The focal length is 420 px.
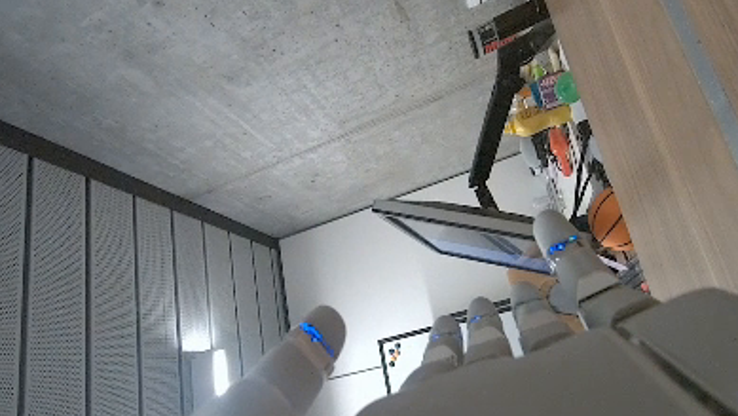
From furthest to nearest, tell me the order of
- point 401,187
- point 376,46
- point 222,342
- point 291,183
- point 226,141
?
point 401,187 > point 291,183 > point 222,342 > point 226,141 > point 376,46

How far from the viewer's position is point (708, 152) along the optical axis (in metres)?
0.27

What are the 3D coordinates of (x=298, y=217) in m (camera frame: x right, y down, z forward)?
(-0.413, 0.060, 2.520)

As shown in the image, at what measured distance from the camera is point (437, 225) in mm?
744

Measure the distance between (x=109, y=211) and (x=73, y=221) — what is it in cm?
15.2

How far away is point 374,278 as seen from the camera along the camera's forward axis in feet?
8.04

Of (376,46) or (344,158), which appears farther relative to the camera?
(344,158)

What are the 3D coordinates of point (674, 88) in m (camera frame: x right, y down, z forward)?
(0.212, -0.075, 0.294)

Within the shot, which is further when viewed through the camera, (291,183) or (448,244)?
(291,183)

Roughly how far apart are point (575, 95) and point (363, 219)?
66.58 inches

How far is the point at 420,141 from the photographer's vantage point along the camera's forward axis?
6.705 feet

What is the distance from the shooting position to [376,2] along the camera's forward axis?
130.2 centimetres

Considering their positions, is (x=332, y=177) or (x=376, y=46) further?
(x=332, y=177)

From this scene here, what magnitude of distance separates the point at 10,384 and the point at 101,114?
2.643ft

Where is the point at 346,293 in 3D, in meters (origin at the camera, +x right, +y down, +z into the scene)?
(-0.133, 0.475, 2.484)

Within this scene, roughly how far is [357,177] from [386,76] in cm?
72.3

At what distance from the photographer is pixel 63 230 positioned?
147.1cm

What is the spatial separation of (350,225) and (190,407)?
1.29 meters

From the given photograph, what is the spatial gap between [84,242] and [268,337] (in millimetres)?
1055

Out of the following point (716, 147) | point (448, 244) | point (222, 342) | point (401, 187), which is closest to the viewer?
point (716, 147)

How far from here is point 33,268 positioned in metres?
1.34

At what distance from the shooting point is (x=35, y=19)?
3.741 feet

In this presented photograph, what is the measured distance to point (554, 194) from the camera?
6.712 ft
